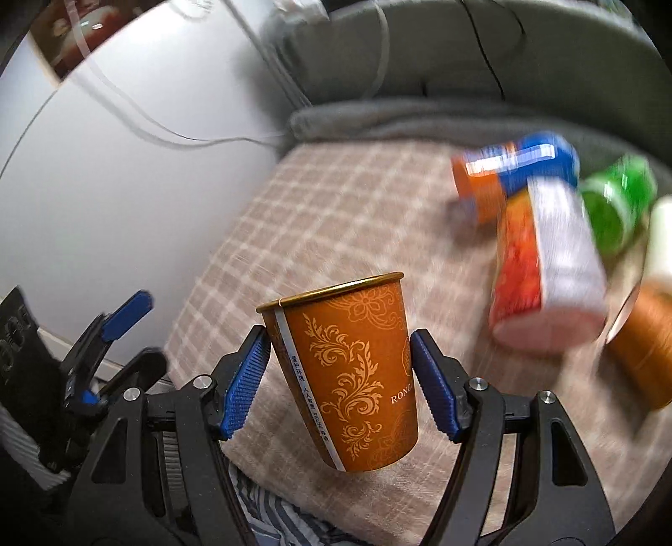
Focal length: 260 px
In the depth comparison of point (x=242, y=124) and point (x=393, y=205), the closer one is point (x=393, y=205).
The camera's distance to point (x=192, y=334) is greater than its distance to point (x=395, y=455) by 8 inches.
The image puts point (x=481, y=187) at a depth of 7 inches.
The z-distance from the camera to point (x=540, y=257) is 4 inches.
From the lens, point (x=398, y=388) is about 4 inches away.
